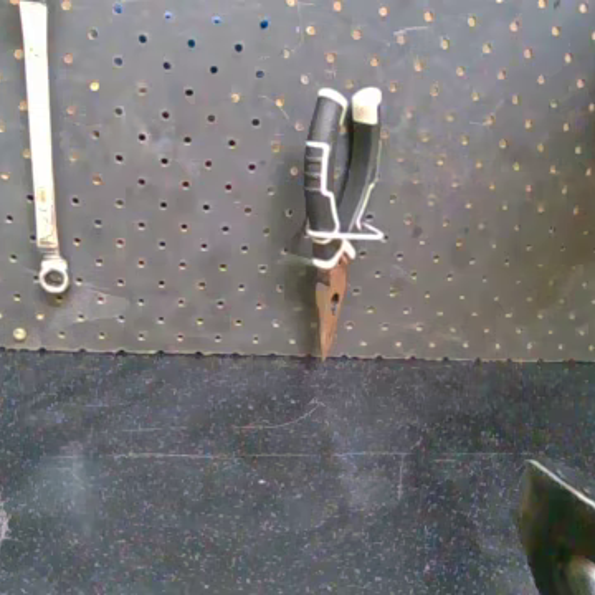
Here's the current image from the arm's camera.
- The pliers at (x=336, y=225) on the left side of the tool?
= No.
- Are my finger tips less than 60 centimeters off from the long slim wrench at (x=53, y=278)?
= Yes.
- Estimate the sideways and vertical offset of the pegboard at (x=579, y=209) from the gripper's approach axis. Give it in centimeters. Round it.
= 20 right and 3 down
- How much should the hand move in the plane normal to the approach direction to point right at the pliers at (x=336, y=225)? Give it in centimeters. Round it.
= 4 right and 3 down
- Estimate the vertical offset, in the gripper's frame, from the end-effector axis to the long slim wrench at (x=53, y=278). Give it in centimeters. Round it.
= 6 down
